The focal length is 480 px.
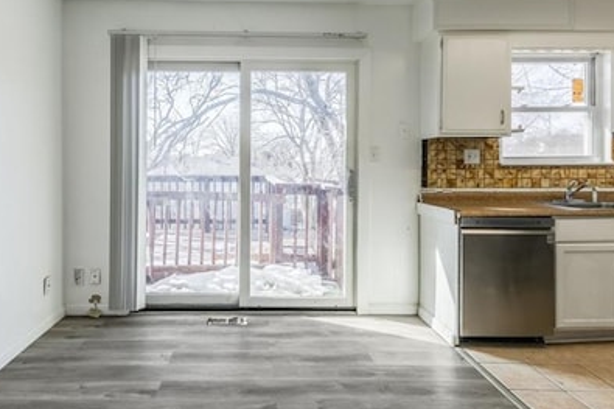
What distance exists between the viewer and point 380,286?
156 inches

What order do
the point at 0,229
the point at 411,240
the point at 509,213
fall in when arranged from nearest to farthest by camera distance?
1. the point at 0,229
2. the point at 509,213
3. the point at 411,240

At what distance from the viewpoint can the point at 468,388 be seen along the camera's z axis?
9.18ft

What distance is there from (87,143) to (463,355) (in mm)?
3042

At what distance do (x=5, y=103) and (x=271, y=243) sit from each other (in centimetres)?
219

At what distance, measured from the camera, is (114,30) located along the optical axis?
344 cm

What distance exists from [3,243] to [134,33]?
1.80 m

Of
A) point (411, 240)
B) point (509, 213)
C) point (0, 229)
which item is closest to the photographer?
point (0, 229)

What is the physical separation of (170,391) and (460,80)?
9.15ft

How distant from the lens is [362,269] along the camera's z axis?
12.9ft

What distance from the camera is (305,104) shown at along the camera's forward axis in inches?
152

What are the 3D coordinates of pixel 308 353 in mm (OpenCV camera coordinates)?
(-8, 928, 3126)

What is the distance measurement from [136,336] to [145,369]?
537 millimetres

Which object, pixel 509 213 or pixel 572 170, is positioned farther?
pixel 572 170

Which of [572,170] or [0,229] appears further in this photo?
[572,170]

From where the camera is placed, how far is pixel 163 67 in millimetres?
3664

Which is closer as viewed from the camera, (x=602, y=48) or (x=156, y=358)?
(x=156, y=358)

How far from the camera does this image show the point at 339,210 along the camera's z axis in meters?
3.99

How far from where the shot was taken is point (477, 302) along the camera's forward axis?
3.35m

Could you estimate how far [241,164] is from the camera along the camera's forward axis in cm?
379

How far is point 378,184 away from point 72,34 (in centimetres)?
268

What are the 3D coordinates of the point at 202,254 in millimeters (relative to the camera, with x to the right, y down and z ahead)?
(-866, 401, 3889)

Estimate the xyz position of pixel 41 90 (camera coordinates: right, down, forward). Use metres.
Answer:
(-1.86, -0.79, 3.09)
